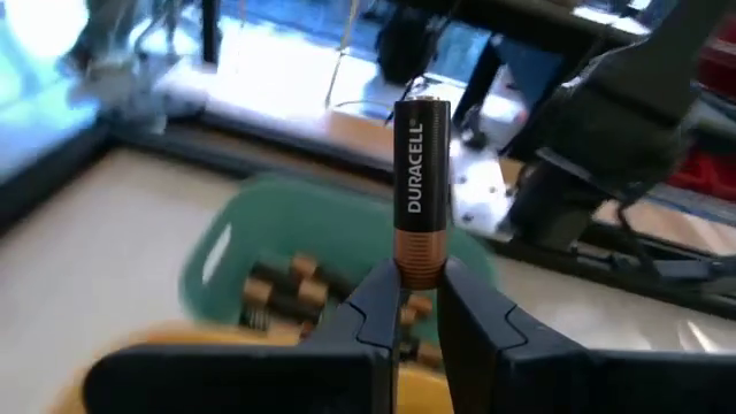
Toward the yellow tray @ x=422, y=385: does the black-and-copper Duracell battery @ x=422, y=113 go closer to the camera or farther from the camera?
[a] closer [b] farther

b

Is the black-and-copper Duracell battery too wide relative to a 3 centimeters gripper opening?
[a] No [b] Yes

a

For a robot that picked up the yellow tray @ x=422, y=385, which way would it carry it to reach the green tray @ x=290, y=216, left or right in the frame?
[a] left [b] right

a

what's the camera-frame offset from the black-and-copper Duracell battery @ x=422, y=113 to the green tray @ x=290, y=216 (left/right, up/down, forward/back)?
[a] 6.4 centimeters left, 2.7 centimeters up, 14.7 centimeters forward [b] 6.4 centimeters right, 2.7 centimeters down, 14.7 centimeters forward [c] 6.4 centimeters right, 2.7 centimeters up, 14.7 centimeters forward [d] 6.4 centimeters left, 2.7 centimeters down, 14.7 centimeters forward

d

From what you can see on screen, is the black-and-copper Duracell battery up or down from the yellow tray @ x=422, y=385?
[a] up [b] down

a

